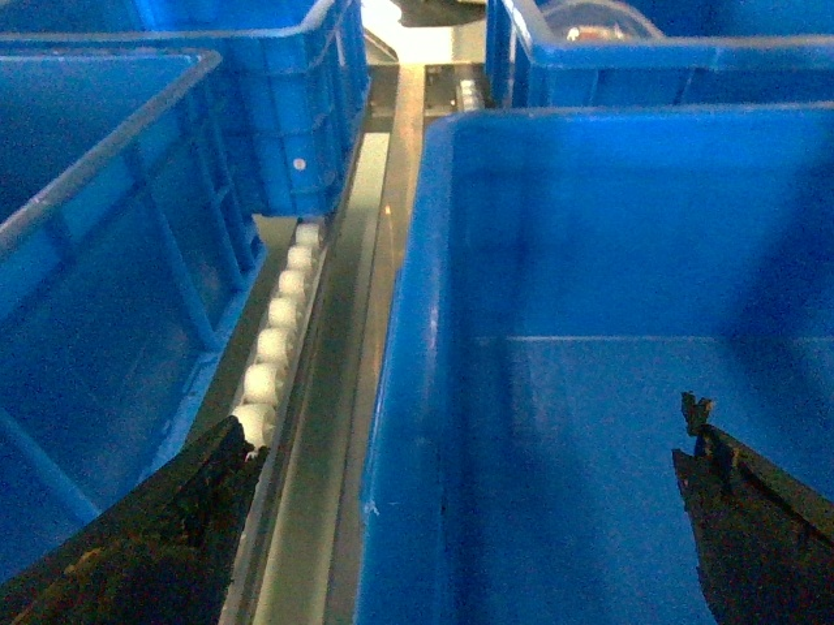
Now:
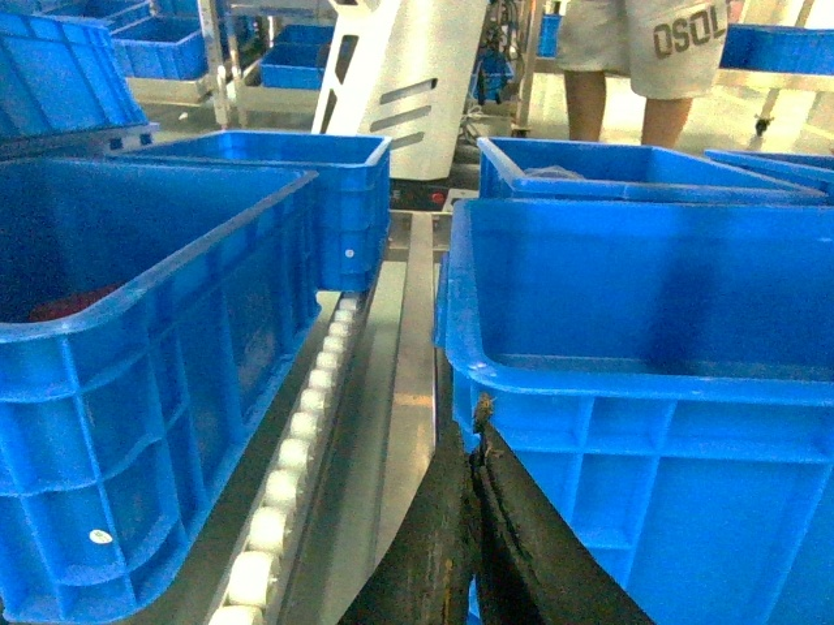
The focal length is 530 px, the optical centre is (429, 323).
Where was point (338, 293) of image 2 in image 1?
[293, 219]
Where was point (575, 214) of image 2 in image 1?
[637, 134]
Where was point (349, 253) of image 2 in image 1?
[299, 164]
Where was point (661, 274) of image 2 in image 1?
[771, 222]
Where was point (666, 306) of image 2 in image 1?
[769, 267]
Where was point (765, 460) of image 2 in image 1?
out of view
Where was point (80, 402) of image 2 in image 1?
out of view
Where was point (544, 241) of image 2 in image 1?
[580, 180]
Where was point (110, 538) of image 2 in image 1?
out of view
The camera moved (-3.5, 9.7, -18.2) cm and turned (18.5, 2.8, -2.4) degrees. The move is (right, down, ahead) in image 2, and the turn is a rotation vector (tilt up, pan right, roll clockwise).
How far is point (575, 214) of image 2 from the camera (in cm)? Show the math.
In image 1: (637, 134)
Lens distortion: small
With the camera's turn undone = (637, 134) rotated by (-18.5, -2.8, 2.4) degrees = (601, 322)
Shift in y = 322 - 214 = 108 px
Pixels from centre = 322 - 323 = -1 px
Depth = (focal length · move down - pixels from centre · move ahead) / shift = (530 · 9.7 - (-1) · (-18.2)) / 108 = (5141 - 18.2) / 108 = 5122.8 / 108 = 47.4 cm
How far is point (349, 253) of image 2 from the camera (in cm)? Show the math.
In image 1: (299, 164)
Lens distortion: small
With the camera's turn undone = (299, 164) rotated by (-18.5, -2.8, 2.4) degrees = (280, 333)
Shift in y = 333 - 253 = 80 px
Pixels from centre = 333 - 323 = 10 px
Depth = (focal length · move down - pixels from centre · move ahead) / shift = (530 · 9.7 - 10 · (-18.2)) / 80 = (5141 - (-182)) / 80 = 5323 / 80 = 66.5 cm
